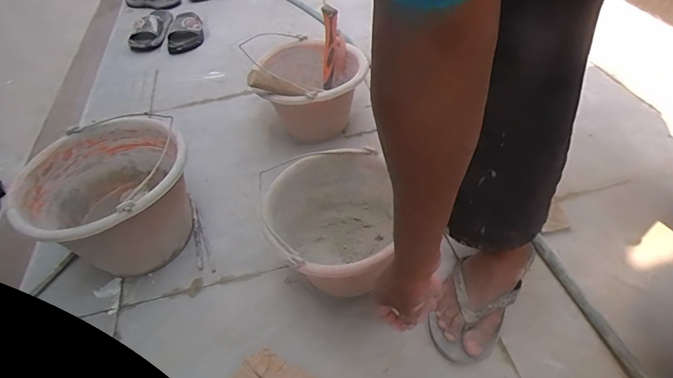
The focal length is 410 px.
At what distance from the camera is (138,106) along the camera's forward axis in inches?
46.11

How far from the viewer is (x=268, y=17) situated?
55.47 inches

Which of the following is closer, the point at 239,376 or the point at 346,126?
the point at 239,376

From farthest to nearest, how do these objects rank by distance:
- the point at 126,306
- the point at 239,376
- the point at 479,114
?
the point at 126,306
the point at 239,376
the point at 479,114

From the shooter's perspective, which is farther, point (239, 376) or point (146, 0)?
point (146, 0)

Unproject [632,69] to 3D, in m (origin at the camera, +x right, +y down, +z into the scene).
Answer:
(0.714, -0.289, 0.982)

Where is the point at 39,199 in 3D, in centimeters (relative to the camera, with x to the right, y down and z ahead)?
(-51.9, 1.8, 72.1)

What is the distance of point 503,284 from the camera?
629 millimetres

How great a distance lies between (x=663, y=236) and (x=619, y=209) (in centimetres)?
7.7

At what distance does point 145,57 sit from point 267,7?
459 millimetres

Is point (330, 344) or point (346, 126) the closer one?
point (330, 344)

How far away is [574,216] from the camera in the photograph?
739 millimetres

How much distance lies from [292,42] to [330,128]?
224 millimetres

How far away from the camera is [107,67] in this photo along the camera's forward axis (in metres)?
1.256

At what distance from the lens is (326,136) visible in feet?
3.242

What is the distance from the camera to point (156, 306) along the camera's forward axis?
0.720 m

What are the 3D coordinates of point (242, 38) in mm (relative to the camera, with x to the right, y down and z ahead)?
(-305, -492, 1332)

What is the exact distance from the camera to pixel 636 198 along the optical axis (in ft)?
2.523

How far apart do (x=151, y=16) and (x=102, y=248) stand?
1.030 m

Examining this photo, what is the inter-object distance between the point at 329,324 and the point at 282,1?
4.046 feet

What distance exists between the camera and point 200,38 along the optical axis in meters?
1.366

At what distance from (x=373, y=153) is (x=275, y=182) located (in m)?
0.171

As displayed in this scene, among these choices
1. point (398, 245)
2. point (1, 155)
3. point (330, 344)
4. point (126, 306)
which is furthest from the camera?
point (1, 155)
